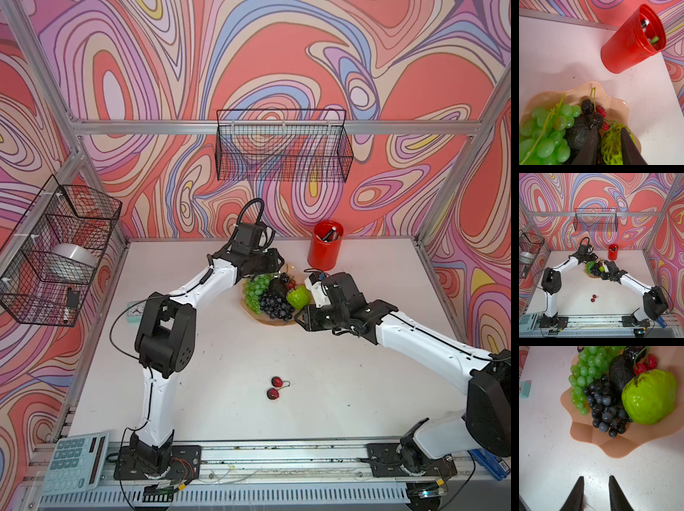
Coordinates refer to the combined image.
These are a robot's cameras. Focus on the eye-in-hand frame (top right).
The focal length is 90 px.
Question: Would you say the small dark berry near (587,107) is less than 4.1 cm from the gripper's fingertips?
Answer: no

